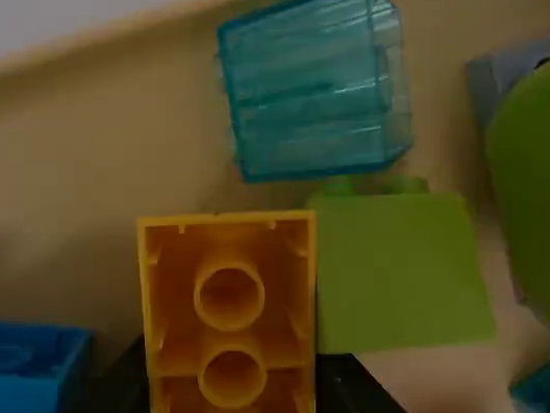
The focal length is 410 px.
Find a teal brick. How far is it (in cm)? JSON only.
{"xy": [313, 87], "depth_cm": 8.0}
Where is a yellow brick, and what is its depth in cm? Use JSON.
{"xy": [231, 331], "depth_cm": 7.3}
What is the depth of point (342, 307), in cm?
7.4
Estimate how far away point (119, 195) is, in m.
0.094
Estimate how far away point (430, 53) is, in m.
0.099
